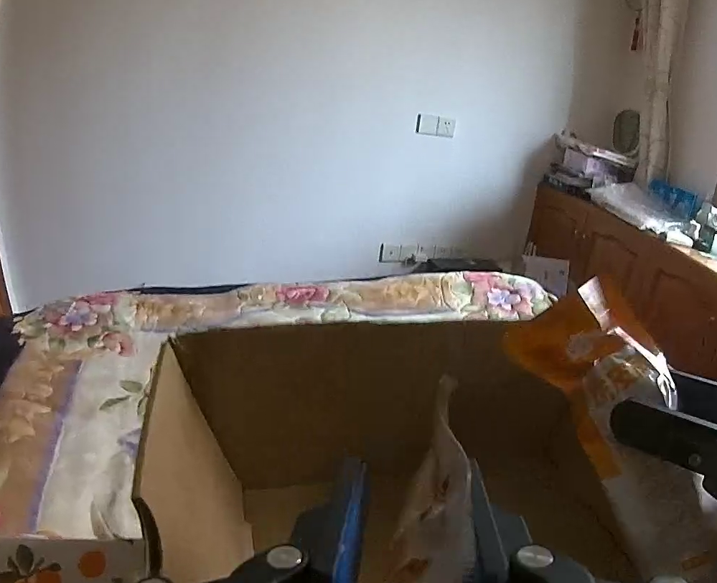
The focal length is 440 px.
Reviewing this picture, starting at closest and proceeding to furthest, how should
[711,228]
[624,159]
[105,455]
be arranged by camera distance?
[105,455], [711,228], [624,159]

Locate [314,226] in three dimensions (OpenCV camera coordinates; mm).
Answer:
(-188, -277, 1865)

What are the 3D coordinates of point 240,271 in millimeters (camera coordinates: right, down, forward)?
(-508, -94, 1869)

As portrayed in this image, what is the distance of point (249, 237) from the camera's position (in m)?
1.814

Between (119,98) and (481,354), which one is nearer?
(481,354)

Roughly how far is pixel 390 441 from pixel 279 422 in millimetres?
77

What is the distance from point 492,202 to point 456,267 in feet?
1.177

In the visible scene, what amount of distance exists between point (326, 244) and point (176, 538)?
1.797 meters

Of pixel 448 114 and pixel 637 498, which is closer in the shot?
pixel 637 498

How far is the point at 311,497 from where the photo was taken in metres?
0.269

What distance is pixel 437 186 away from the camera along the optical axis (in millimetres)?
1905

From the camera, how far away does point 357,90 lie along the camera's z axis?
1650 millimetres

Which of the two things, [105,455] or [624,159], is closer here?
[105,455]

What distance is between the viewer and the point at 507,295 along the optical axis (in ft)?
3.880

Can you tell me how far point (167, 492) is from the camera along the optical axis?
14.6cm

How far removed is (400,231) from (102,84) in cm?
144.5

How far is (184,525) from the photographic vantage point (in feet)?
0.490

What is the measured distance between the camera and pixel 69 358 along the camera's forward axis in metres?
0.740

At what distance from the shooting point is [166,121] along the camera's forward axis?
151.8 cm

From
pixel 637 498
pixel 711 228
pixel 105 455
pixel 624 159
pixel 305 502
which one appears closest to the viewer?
pixel 637 498

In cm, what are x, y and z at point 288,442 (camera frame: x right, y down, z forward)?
(-4.5, 9.2, 26.1)

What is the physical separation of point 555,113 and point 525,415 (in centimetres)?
198.4

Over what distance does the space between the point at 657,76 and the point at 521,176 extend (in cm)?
83.6
